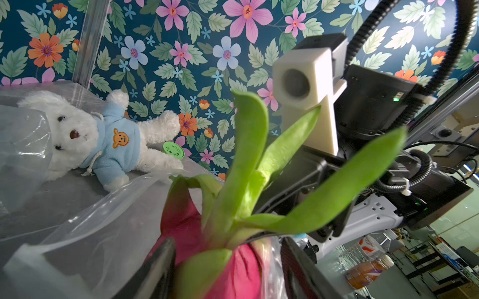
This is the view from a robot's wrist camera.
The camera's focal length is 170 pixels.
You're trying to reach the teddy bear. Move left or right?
That's left.
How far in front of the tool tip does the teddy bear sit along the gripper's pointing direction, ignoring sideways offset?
Approximately 24.2 centimeters.
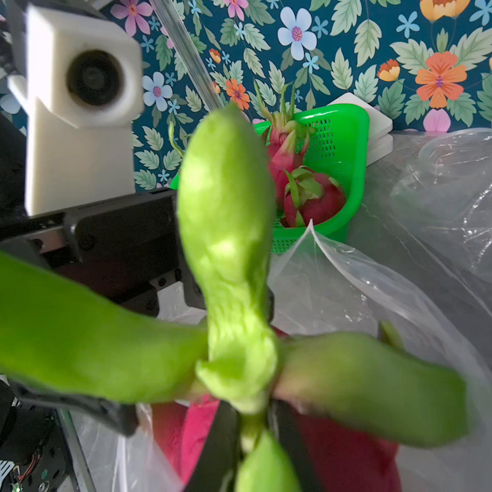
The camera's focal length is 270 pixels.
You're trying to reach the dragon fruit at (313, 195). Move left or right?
That's right.
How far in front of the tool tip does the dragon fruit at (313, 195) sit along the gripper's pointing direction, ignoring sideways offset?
Approximately 27.2 centimeters.
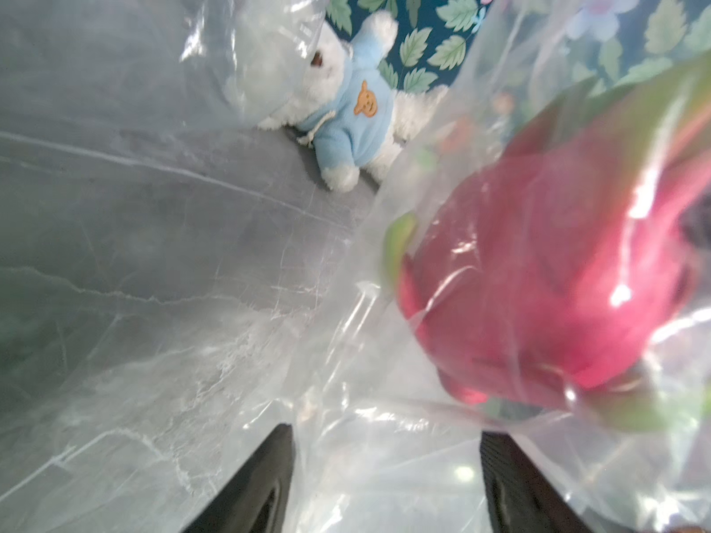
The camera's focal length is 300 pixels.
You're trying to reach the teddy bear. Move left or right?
That's left.
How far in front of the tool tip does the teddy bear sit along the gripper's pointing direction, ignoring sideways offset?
Approximately 33.9 centimeters.
